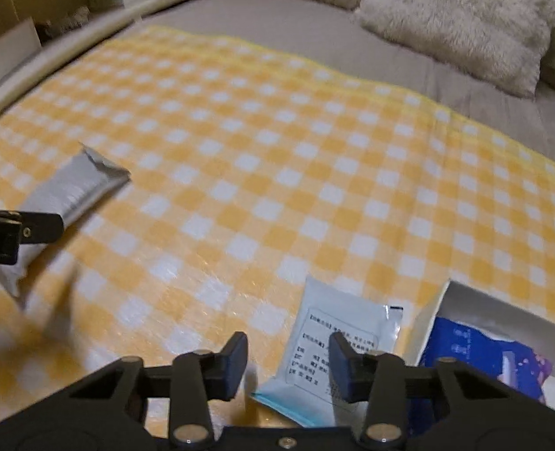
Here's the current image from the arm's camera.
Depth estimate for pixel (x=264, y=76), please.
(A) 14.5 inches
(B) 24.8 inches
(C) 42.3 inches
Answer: A
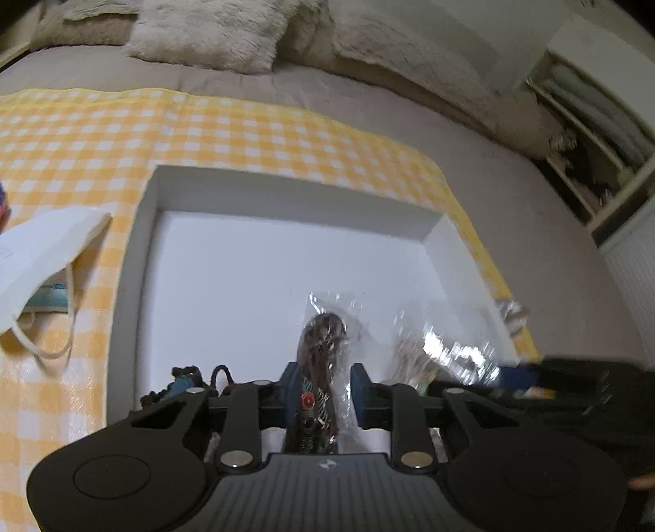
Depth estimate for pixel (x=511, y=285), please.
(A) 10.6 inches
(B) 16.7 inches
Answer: B
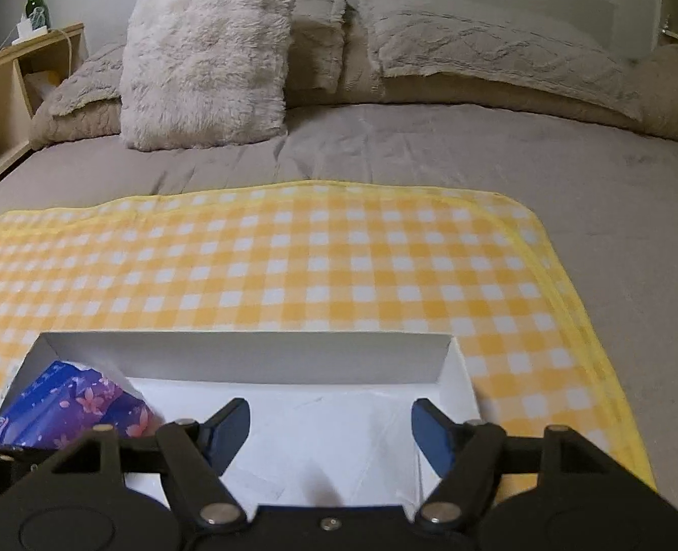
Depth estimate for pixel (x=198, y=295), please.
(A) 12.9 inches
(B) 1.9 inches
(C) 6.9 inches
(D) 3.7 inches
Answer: A
